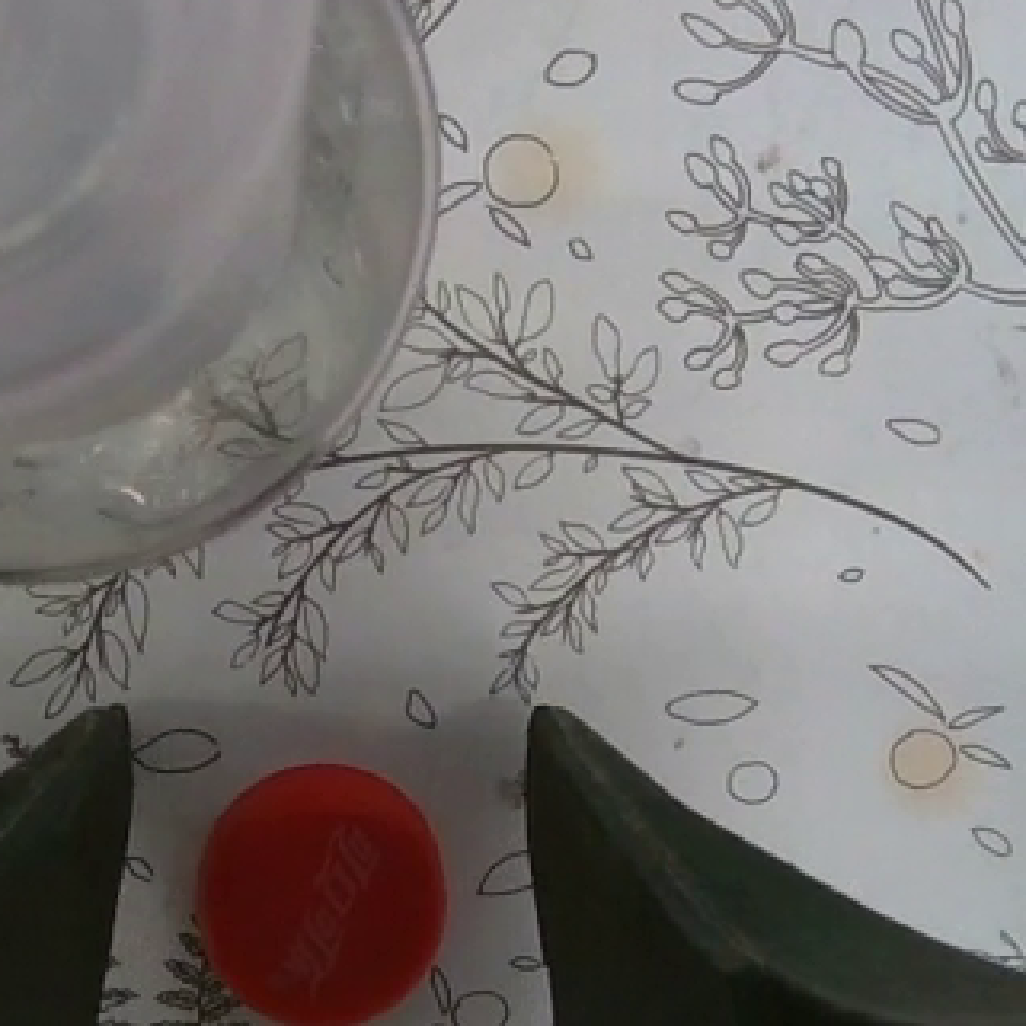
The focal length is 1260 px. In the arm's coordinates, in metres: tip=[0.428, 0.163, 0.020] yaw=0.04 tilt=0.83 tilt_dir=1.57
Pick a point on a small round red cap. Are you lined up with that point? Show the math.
Small round red cap: pixel (318, 902)
Where the gripper would land if lowered vertically: (323, 734)
Gap right in the image ≈ -0.001 m
Gap up in the image ≈ -0.018 m
Image right, in the arm's axes = (cos(yaw), sin(yaw)) = (cos(0.04), sin(0.04)) = (0.999, 0.040)
Image up, in the arm's axes = (-sin(yaw), cos(yaw)) = (-0.040, 0.999)
Move = gap right × image right + gap up × image up = -0.001 × (0.999, 0.040) + (-0.018) × (-0.040, 0.999) = (0.000, -0.018) m
Target = tip + move = (0.428, 0.163) + (0.000, -0.018) = (0.428, 0.145) m
Distance to move = √(0.000² + (-0.018)²) = 0.018 m
Lined up (within 0.02 m)? 0.018 < 0.02, so yes
